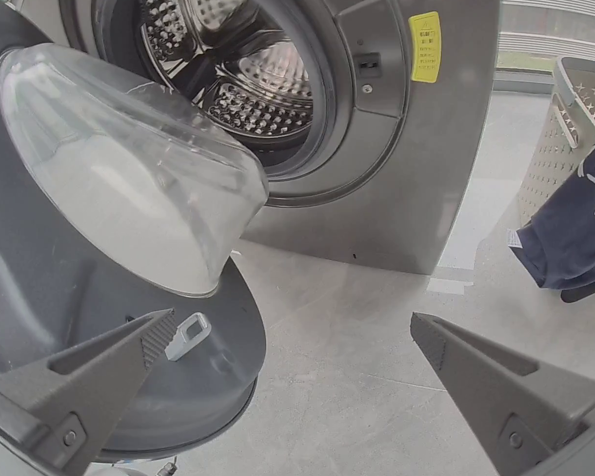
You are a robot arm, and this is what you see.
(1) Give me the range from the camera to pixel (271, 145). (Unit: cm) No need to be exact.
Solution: Approximately 39cm.
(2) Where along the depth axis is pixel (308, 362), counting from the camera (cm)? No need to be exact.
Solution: Approximately 53cm.
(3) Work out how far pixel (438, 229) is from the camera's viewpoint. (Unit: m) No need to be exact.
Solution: Approximately 0.35m.
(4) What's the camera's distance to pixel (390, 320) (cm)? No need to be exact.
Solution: Approximately 52cm.
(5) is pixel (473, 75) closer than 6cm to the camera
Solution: Nope.
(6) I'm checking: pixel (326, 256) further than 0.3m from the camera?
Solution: Yep.
